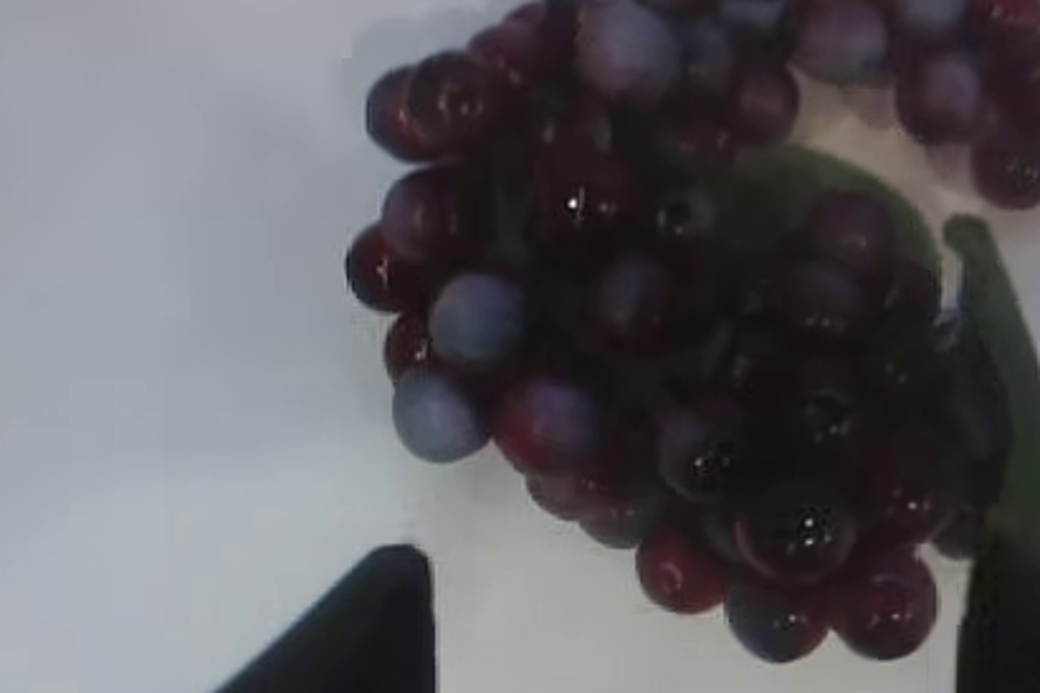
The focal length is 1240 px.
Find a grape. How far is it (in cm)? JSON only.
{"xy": [714, 276], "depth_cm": 22.2}
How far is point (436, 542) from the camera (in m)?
0.252
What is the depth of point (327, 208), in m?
0.257
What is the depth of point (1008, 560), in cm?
11.3
